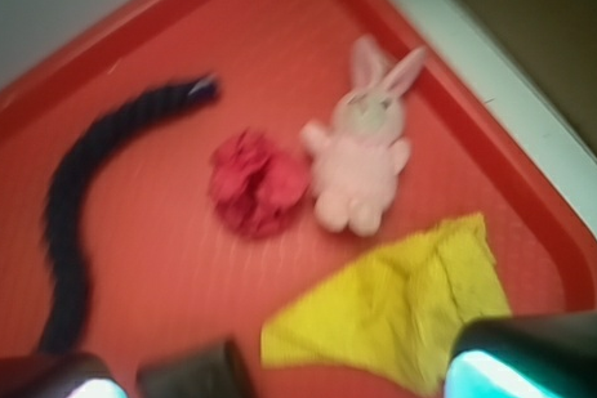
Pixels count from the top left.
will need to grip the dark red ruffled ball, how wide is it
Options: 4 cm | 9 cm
4 cm
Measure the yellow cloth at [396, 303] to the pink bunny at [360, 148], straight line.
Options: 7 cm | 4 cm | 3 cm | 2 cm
7 cm
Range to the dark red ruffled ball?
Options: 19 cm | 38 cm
19 cm
